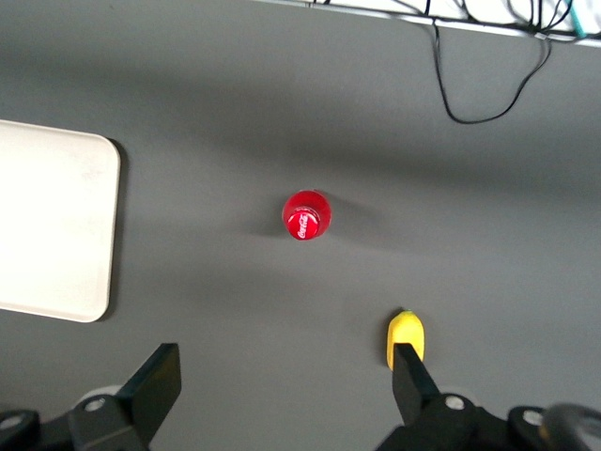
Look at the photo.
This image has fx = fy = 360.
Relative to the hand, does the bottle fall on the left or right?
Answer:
Right
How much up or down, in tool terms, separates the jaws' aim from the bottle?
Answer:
45 mm up
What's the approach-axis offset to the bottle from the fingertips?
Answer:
166 mm
